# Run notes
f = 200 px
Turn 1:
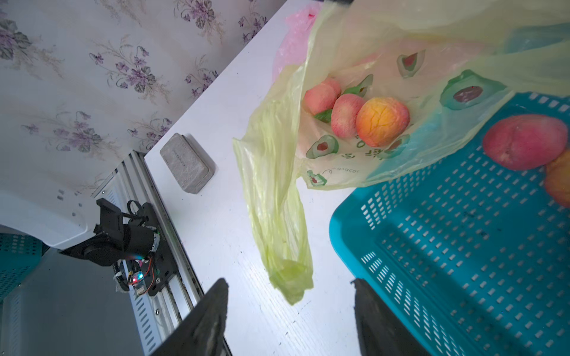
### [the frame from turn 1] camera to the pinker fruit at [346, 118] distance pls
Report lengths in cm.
about 29.0cm

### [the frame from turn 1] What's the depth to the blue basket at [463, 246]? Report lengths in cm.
about 25.3cm

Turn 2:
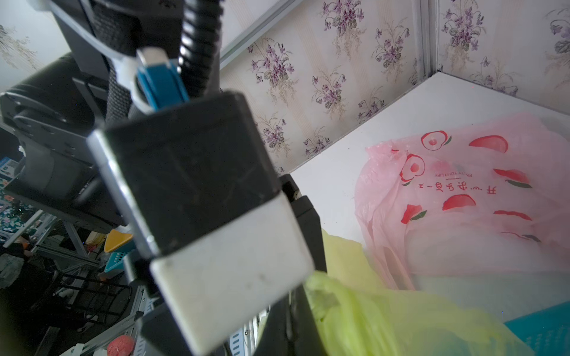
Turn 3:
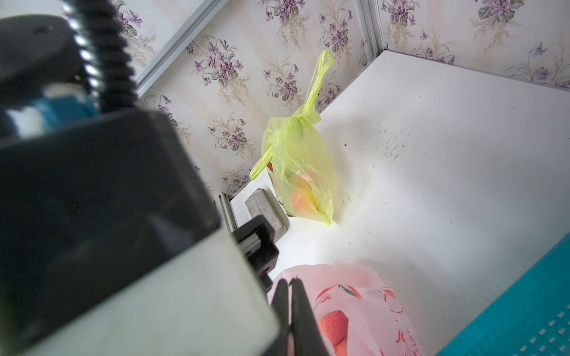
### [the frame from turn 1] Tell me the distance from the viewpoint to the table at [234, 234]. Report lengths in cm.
about 37.9cm

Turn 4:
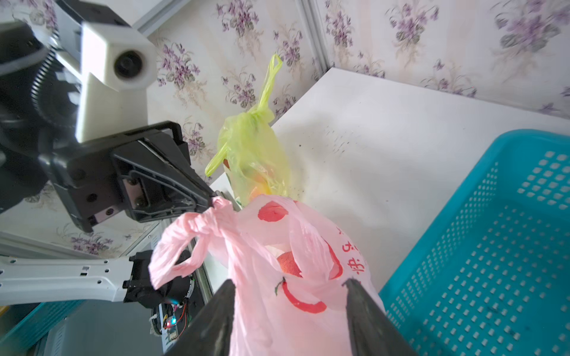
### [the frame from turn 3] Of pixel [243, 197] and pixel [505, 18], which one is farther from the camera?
pixel [243, 197]

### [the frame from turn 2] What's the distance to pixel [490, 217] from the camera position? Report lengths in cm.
about 36.4cm

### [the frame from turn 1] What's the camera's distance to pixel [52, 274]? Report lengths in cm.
about 52.9cm

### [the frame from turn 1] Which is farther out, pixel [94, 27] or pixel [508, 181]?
pixel [94, 27]

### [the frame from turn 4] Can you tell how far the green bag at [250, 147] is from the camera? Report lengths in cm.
about 42.6cm

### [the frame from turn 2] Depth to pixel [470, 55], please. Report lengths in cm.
about 53.3cm

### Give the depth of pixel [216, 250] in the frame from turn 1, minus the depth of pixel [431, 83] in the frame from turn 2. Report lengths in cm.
-23.8cm

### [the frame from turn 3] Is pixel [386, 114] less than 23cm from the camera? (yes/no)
no

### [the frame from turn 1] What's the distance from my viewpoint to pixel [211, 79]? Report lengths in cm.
about 64.1cm

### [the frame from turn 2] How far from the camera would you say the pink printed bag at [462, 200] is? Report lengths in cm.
about 39.9cm

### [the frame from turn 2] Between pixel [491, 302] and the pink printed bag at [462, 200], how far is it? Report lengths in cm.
about 16.8cm

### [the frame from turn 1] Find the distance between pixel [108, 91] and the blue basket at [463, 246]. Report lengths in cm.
about 76.9cm

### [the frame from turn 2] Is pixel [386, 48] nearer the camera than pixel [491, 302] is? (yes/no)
no

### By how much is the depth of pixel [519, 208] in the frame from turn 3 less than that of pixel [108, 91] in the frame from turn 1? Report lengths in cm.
18.4cm

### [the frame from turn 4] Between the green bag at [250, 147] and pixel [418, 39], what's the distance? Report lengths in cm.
about 46.9cm

